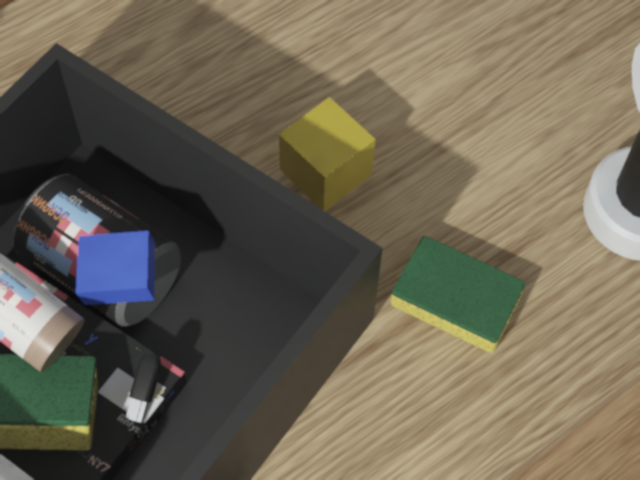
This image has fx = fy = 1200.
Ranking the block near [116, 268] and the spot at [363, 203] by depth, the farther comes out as the spot at [363, 203].
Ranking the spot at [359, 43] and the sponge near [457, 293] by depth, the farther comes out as the spot at [359, 43].
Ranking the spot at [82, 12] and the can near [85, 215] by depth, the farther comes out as the spot at [82, 12].
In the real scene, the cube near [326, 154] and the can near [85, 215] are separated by 19.4 centimeters, point to point.
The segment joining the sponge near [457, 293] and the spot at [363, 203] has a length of 11.9 centimeters.
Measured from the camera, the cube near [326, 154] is 94.8 centimeters away.
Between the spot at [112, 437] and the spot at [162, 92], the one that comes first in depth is the spot at [112, 437].
